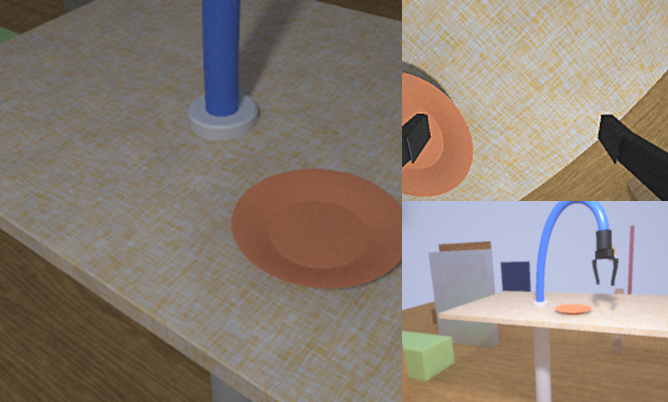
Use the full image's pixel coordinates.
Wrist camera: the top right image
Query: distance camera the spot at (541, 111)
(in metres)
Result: About 0.259m
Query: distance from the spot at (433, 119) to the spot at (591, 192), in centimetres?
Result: About 152.9cm
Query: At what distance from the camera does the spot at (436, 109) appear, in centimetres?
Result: About 22.9cm
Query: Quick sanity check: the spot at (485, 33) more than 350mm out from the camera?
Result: No
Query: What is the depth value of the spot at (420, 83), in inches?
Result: About 8.2in
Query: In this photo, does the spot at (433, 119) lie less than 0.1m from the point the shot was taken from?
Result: No
